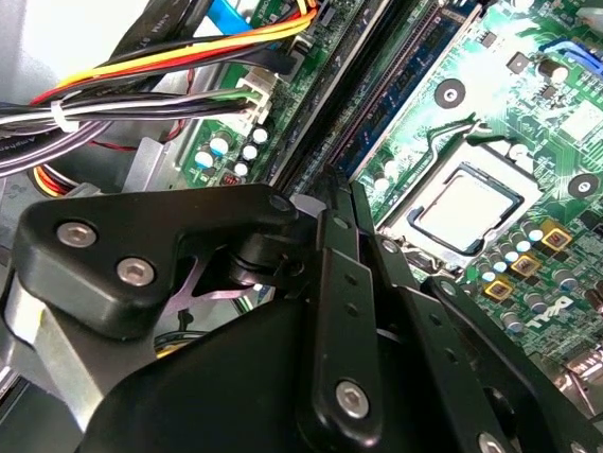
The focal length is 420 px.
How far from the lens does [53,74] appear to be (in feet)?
0.620

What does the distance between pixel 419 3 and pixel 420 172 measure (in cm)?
6.6

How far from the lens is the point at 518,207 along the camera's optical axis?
18.4 centimetres

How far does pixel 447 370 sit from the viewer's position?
82mm

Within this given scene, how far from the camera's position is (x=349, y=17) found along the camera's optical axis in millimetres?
147

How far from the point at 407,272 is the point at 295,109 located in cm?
8.2

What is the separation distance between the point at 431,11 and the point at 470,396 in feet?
0.420

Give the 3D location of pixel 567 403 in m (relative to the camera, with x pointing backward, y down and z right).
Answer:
(-0.095, 0.040, 0.061)

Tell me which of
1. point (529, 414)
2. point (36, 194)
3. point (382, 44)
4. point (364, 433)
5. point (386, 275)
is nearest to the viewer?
point (364, 433)

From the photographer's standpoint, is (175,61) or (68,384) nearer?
(68,384)

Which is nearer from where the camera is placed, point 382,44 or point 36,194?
point 382,44

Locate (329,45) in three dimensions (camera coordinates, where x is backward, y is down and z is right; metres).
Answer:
(-0.154, -0.067, 0.010)

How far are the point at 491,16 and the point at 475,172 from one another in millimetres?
60

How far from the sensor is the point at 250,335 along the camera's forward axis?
7.8 centimetres

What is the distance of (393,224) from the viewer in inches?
7.65

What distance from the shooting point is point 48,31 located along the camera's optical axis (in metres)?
0.179

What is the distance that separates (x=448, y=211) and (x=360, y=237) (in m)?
0.073

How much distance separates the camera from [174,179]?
20.2 centimetres

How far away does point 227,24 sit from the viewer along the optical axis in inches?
4.77

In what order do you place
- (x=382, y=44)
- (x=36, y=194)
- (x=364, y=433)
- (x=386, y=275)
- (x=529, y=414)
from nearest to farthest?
(x=364, y=433) < (x=529, y=414) < (x=386, y=275) < (x=382, y=44) < (x=36, y=194)

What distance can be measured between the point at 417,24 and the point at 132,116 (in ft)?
0.338

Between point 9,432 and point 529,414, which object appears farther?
point 9,432

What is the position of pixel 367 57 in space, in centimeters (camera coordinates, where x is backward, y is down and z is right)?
(-15.6, -6.3, 2.5)
